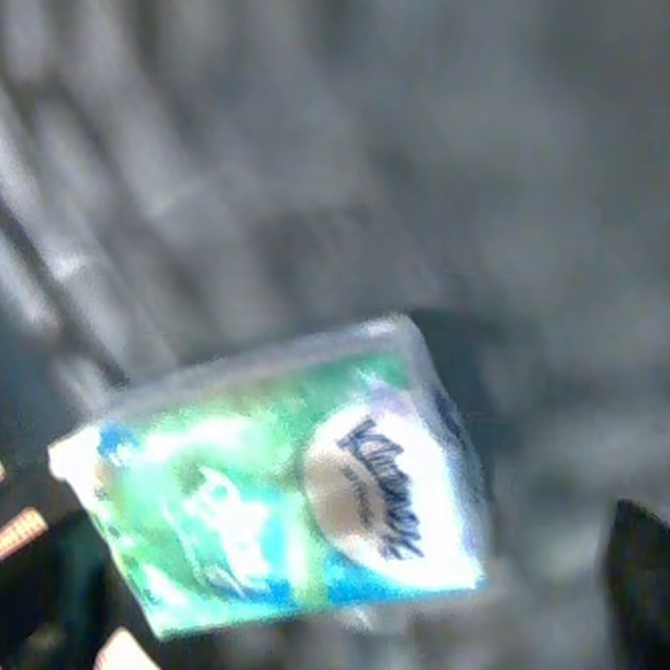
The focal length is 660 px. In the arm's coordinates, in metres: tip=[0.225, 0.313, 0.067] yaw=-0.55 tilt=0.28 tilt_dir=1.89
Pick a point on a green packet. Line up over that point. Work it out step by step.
Green packet: pixel (272, 477)
Spot straight below the gripper: (379, 470)
Error right in the picture ≈ -0.020 m
Error up in the picture ≈ -0.004 m
Picture right, in the arm's axes = (cos(yaw), sin(yaw)) = (cos(-0.55), sin(-0.55)) = (0.853, -0.523)
Picture up, in the arm's axes = (-sin(yaw), cos(yaw)) = (0.523, 0.853)
Move = error right × picture right + error up × picture up = -0.020 × (0.853, -0.523) + (-0.004) × (0.523, 0.853) = (-0.019, 0.007) m
Goal = tip + move = (0.225, 0.313) + (-0.019, 0.007) = (0.206, 0.320) m
Distance to move = √((-0.019)² + 0.007²) = 0.02025 m
Lined up already (within 0.02 m)? 0.02025 ≥ 0.02, so no
